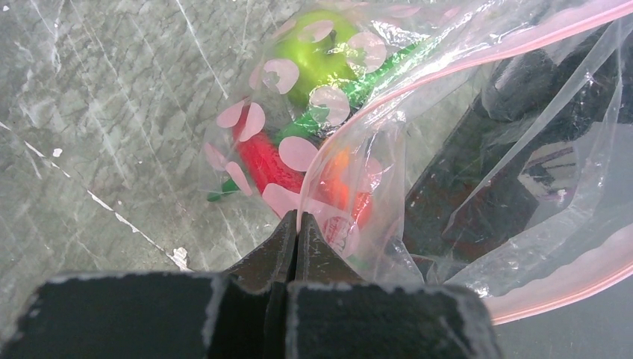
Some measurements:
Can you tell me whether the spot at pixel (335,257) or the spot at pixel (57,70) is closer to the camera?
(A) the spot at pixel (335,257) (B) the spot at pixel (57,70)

(A)

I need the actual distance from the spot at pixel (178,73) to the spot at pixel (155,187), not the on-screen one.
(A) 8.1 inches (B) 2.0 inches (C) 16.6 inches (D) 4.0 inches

(D)

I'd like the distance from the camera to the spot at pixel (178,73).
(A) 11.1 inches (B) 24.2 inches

(A)

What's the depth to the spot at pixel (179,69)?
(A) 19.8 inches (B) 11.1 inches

(B)

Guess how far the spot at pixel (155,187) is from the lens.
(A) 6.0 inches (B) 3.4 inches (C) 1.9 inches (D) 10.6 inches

(D)

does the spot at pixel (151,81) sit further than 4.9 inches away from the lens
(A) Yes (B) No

(A)

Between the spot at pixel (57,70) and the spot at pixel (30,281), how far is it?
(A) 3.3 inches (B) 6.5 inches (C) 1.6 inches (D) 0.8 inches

(B)

